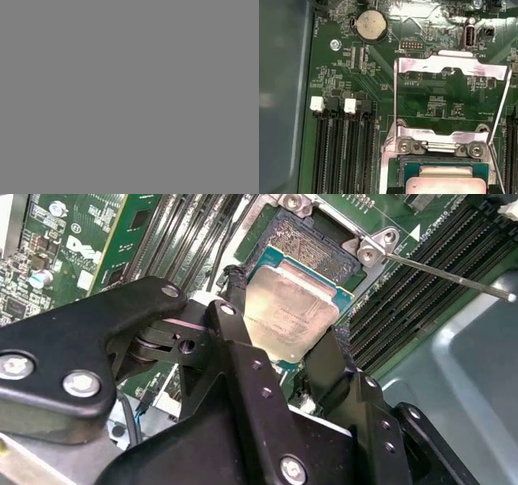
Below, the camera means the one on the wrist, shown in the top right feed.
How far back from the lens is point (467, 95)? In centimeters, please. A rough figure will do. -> From where the picture was taken, point (467, 95) is about 19 cm away.
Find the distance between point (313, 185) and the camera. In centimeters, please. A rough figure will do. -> From the lens, point (313, 185) is about 19 cm away.
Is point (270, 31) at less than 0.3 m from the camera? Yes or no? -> Yes
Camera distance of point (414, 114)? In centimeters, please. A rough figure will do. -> From where the picture was taken, point (414, 114) is about 19 cm away.
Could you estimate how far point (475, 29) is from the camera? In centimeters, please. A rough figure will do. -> Relative to the camera, point (475, 29) sits at a depth of 19 cm.
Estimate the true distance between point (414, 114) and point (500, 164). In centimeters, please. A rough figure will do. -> Taking depth into account, point (414, 114) and point (500, 164) are 6 cm apart.
